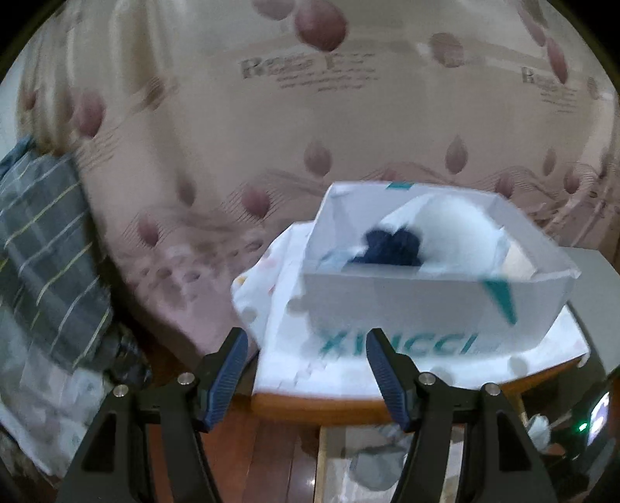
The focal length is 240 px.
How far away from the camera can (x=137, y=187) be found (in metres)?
0.420

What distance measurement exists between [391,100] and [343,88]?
0.296 feet

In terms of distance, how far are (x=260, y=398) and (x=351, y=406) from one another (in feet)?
0.288

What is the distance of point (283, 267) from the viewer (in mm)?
377

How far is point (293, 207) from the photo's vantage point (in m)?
0.515

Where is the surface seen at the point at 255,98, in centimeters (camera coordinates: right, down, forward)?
(-9.5, -31.4, 35.9)

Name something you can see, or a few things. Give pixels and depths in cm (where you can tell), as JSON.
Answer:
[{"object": "white bra", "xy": [457, 232], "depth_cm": 19.5}, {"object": "grey plaid cloth", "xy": [43, 248]}, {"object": "white shoe box", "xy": [433, 305], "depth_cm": 16.6}, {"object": "dark blue floral underwear", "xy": [391, 248], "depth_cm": 20.3}]

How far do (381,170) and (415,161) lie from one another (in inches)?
2.92

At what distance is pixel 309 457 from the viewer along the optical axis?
0.498 meters

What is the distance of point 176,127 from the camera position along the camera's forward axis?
0.367 meters

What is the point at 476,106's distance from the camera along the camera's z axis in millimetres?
298

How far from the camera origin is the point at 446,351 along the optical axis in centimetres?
19.9

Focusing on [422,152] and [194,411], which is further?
[422,152]

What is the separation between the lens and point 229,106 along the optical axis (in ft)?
1.193

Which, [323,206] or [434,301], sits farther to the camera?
[323,206]

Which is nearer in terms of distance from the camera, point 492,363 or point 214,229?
point 492,363

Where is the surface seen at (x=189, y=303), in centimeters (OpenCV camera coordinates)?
(-29.8, 9.6, 55.5)

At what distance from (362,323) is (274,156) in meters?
0.379
